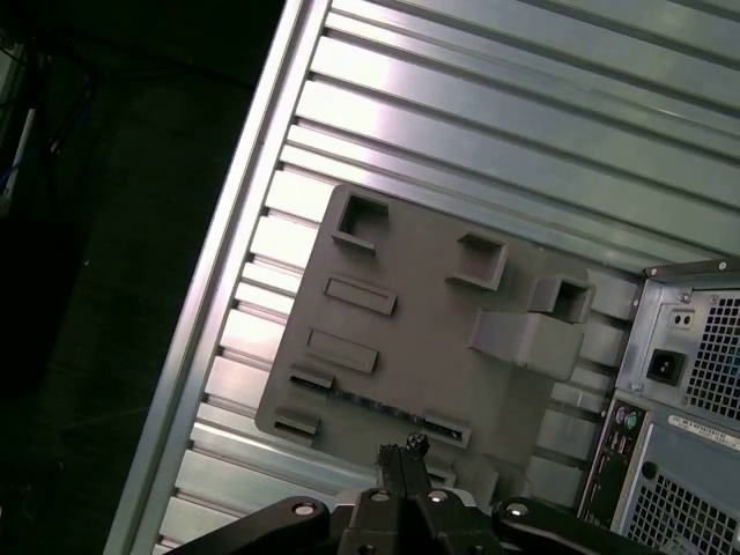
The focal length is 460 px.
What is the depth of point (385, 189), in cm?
37.3
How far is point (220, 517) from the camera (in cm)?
36.3
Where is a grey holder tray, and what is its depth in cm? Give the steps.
Position in the image: (430, 324)
Endpoints: (295, 302), (550, 389)
Apparent span = √((550 − 295)² + (389 − 302)²) = 269 px
Real span ≈ 21.5 cm
Depth = focal length × real span / apparent span = 460 × 21.5 / 269 = 36.8 cm
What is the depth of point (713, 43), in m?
0.375
